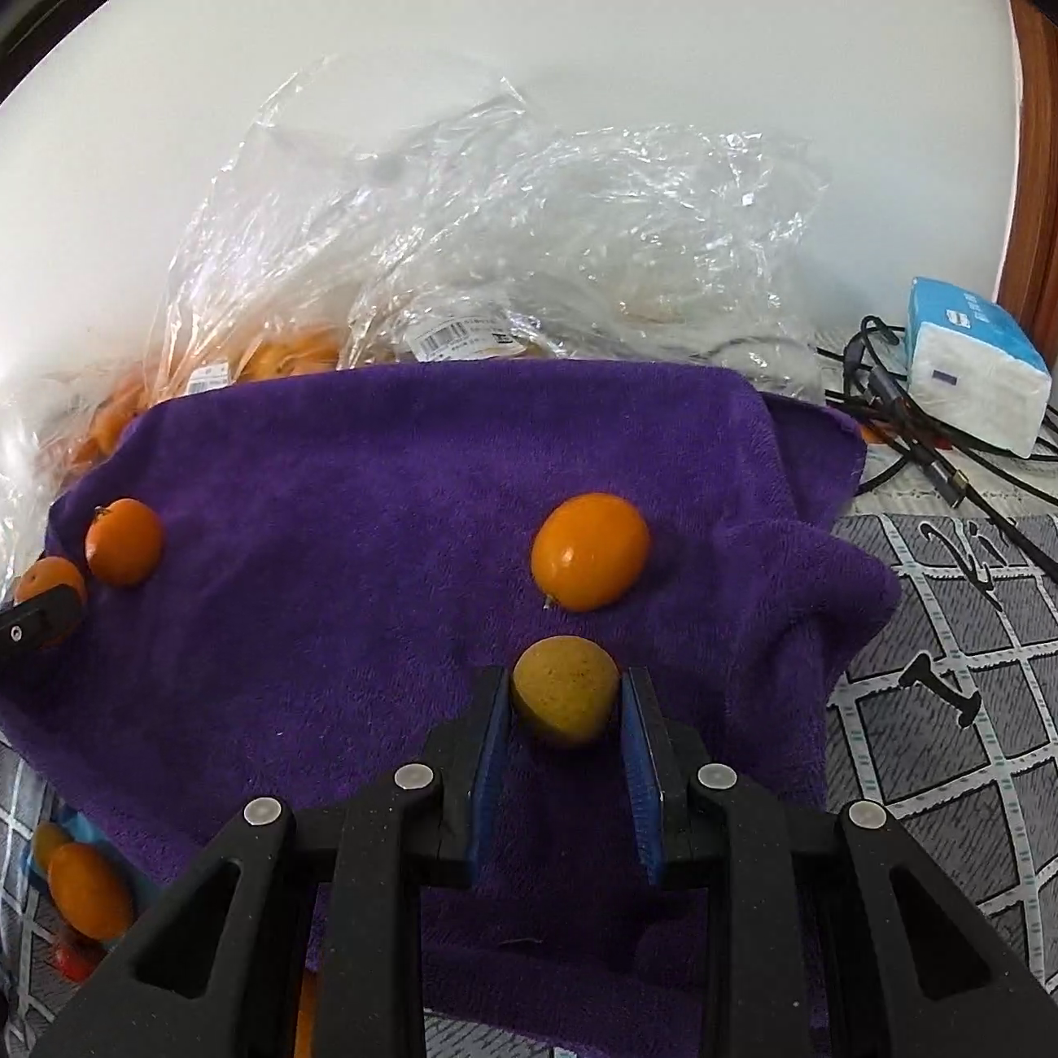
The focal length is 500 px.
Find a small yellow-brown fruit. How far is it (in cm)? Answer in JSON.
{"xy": [566, 690], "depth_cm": 10.8}
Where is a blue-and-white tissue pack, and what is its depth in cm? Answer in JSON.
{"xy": [975, 367], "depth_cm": 18.7}
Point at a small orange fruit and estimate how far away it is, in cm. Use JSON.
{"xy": [590, 550], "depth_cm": 13.6}
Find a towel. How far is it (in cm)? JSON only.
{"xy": [360, 570], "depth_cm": 16.6}
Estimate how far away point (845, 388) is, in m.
0.242
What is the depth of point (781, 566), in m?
0.111
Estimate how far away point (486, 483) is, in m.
0.191
